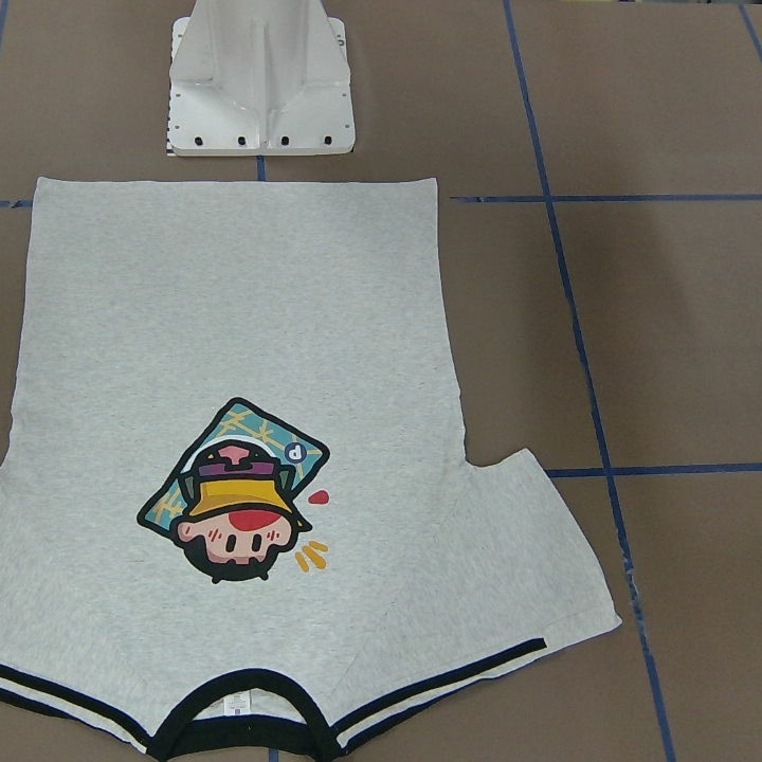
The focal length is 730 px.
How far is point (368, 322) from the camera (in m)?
0.925
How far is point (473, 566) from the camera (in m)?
0.803
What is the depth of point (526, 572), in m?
0.804
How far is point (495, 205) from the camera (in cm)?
101.5
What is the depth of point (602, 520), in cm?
83.5
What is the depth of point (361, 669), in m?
0.752
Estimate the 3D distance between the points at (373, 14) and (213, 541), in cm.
86.4
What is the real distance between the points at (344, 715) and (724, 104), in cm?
104.5
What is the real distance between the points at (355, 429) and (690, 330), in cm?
46.4
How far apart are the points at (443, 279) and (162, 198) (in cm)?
39.3
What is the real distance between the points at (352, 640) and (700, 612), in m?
0.379
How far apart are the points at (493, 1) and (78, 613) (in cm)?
109.9
